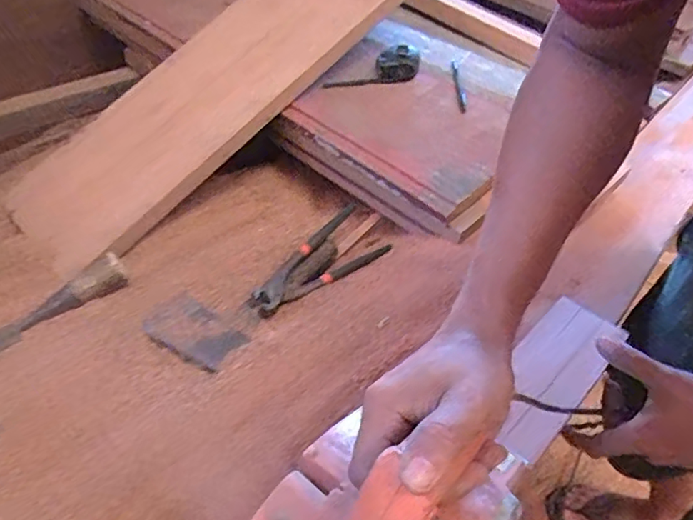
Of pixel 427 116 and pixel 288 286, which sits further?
pixel 427 116

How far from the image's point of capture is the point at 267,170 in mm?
866

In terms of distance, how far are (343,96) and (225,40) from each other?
8.44 inches

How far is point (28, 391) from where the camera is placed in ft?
1.564

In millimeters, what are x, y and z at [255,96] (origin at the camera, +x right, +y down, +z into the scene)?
(-132, -237, 768)

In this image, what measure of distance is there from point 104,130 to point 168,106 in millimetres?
109

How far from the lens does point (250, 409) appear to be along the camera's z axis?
0.501m

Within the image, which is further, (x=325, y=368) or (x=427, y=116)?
(x=427, y=116)

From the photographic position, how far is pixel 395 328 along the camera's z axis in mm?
562

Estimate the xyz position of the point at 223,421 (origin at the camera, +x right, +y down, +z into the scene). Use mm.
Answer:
(-115, 151, 492)

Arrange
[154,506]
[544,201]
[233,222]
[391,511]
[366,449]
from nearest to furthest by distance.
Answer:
1. [391,511]
2. [366,449]
3. [544,201]
4. [154,506]
5. [233,222]

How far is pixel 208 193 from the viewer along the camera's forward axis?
80.7cm

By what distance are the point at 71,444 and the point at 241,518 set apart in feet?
0.543

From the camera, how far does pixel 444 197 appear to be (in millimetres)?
680

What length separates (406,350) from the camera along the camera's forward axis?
0.542m

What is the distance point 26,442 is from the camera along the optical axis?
451 mm

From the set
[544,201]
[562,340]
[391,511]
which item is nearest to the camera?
[391,511]

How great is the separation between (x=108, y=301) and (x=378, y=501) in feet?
1.546

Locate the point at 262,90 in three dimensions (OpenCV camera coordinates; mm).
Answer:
(-122, -247, 770)

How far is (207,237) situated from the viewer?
2.375 ft

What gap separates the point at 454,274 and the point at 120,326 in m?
0.378

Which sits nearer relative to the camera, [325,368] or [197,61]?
[325,368]

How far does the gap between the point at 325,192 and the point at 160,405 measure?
44.4 centimetres
